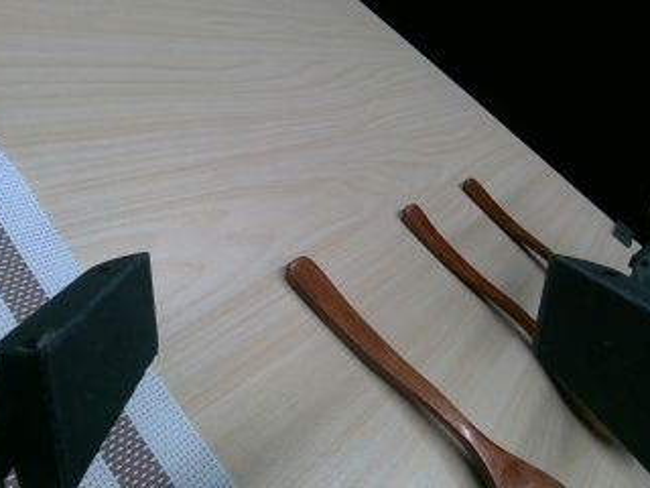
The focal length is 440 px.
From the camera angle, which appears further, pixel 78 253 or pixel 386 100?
pixel 386 100

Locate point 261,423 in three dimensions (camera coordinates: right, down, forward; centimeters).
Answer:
(-2.2, 6.2, 15.0)

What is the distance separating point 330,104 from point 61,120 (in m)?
0.194

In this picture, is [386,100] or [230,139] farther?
[386,100]

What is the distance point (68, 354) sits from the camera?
61 mm

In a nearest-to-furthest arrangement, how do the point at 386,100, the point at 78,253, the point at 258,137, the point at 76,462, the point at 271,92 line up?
the point at 76,462 < the point at 78,253 < the point at 258,137 < the point at 271,92 < the point at 386,100

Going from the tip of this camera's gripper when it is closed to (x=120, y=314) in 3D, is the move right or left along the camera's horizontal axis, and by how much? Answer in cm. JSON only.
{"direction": "left", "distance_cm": 4.1}

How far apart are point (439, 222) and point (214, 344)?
189 mm

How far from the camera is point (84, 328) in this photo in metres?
0.065

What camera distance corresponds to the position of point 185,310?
16.4 centimetres

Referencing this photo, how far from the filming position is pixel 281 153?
10.32 inches

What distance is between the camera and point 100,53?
0.785ft

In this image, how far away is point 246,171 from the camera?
235mm

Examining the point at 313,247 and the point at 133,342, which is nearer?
the point at 133,342

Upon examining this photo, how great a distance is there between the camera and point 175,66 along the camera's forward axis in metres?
0.267

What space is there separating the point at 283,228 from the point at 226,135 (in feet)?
0.228

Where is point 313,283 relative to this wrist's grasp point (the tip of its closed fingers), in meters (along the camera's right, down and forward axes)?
(-0.010, 0.010, 0.083)

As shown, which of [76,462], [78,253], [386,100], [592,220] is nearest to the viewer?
[76,462]

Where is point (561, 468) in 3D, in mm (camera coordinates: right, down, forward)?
(109, 104, 206)

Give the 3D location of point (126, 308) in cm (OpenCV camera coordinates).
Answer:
(-3.6, 1.2, 7.9)

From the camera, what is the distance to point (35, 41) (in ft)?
0.719

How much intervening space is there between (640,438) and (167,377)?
0.127 metres

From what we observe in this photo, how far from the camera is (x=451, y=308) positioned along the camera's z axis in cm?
24.4

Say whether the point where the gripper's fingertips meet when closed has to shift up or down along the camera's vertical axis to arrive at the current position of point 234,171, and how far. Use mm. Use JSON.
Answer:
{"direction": "up", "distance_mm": 45}

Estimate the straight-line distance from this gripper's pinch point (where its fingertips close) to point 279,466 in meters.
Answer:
0.075

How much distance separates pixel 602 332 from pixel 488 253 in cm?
23.5

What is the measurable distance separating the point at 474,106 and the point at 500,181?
15.3 centimetres
